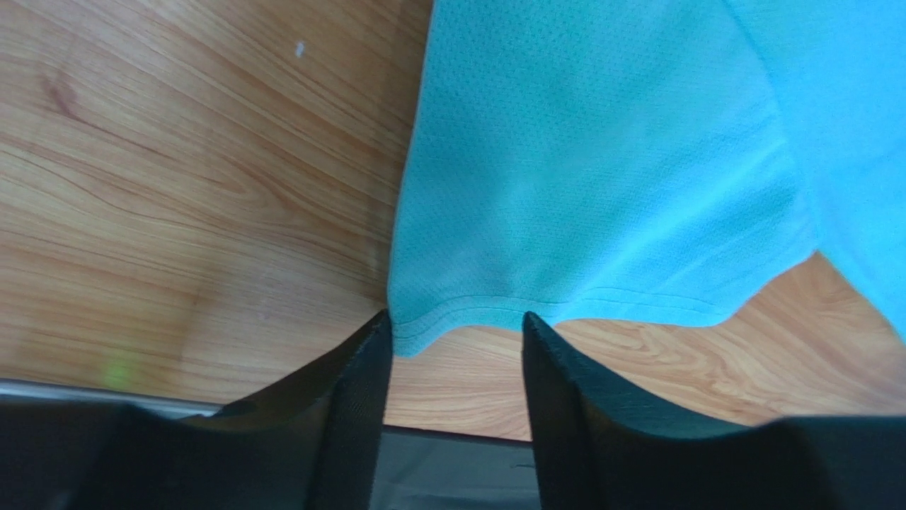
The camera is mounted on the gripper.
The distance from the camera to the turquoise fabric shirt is 143 mm.
